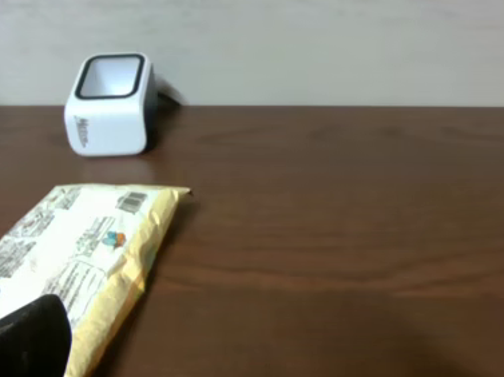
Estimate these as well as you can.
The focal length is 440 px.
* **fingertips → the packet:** 25.2 cm
